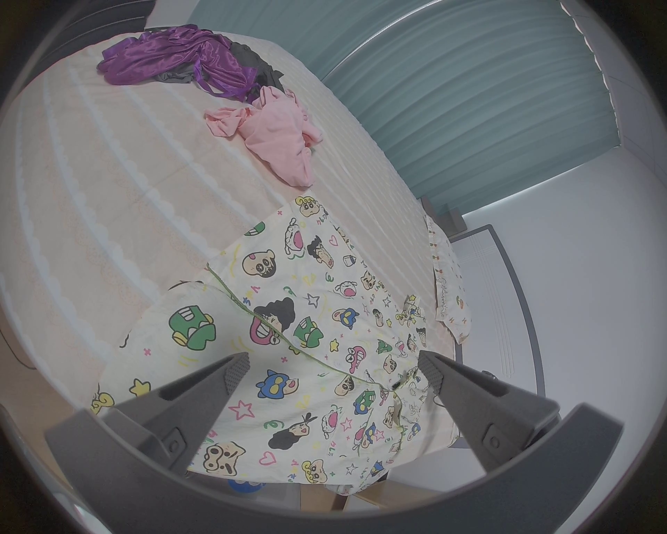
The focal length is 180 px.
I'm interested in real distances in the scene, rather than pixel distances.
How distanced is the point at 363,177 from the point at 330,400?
2.140 feet

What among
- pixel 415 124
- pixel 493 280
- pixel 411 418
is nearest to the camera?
pixel 411 418

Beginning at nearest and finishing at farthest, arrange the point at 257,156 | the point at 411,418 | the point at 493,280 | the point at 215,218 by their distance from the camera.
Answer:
the point at 215,218, the point at 257,156, the point at 411,418, the point at 493,280

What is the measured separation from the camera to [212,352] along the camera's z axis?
0.154 m

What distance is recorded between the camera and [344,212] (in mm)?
425

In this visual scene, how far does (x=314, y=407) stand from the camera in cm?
20.4

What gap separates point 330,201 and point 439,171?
1451mm

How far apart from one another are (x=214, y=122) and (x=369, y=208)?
1.493 ft

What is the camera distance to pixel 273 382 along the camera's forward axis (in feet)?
0.611

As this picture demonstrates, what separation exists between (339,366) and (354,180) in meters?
0.512

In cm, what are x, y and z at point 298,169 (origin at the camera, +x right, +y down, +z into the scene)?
(-6.0, -17.5, 29.8)

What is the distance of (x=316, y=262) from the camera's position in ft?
0.991

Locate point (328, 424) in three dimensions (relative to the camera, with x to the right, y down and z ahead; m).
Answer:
(-0.004, 0.232, 0.211)

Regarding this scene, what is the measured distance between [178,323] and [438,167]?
1784mm

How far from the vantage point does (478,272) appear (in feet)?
3.413

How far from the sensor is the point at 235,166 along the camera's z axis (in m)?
0.247

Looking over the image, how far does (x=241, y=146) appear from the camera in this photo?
0.264m

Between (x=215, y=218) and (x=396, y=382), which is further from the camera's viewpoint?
(x=396, y=382)

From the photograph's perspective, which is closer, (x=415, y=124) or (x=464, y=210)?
(x=415, y=124)

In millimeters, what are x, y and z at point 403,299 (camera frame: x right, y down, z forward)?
(211, 95, 501)

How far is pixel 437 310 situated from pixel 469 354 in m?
0.461

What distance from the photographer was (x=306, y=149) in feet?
1.070

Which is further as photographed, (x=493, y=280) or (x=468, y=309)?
(x=493, y=280)
